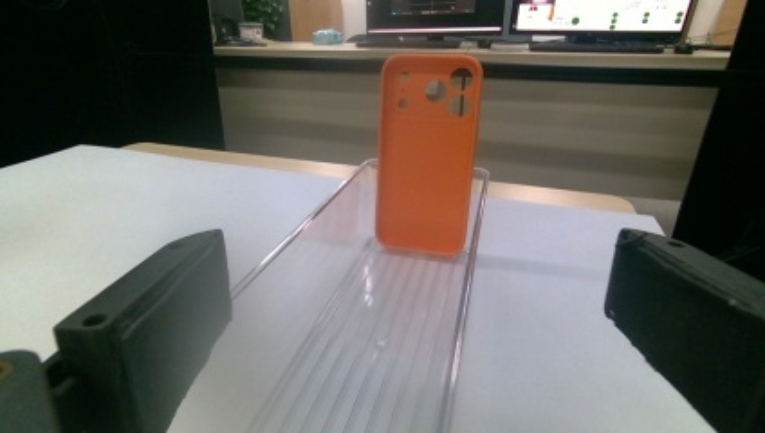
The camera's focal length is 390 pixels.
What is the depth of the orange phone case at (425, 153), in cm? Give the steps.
Real size ~ 15.2 cm
Endpoints: (417, 251), (434, 55)
Apparent size = sqrt((434 - 417)**2 + (251 - 55)**2) = 197 px
Distance = focal length * real size / apparent size = 390 * 15.2 / 197 = 30.1 cm
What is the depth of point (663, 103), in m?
1.28
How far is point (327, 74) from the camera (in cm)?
154.0
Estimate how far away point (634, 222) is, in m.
0.37
